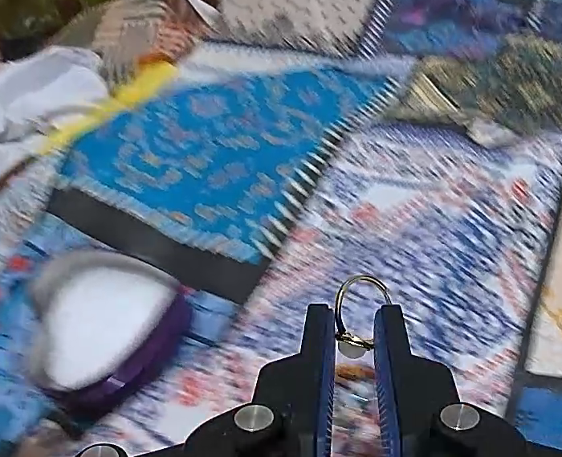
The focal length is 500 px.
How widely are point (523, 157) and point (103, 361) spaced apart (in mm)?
265

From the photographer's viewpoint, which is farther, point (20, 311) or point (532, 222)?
point (20, 311)

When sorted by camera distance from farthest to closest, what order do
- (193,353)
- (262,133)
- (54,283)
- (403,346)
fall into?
(262,133)
(54,283)
(193,353)
(403,346)

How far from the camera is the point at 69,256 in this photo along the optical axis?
0.971 ft

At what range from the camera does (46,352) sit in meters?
0.253

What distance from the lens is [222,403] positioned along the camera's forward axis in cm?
21.0

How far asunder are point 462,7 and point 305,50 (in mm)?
222

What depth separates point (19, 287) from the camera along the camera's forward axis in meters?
0.328

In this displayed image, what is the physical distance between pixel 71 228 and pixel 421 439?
33.2 cm

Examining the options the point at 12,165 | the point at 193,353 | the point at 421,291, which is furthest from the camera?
the point at 12,165

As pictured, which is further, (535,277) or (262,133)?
(262,133)

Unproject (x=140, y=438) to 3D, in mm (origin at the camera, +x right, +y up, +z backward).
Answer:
(-64, -93, -200)

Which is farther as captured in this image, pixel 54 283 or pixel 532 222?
pixel 54 283

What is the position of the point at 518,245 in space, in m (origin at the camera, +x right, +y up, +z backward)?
(0.122, -0.010, -0.236)

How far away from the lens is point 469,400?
0.614ft

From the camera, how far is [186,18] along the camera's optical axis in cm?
101.3

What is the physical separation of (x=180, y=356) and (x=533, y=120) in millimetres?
337

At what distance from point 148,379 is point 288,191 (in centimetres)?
15.6

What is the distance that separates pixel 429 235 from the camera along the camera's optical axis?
0.244m

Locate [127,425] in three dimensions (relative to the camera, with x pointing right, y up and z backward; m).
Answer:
(-0.072, -0.089, -0.206)

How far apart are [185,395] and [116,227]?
0.168m

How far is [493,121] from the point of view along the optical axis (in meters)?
0.364

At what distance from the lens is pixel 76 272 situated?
30.3 centimetres
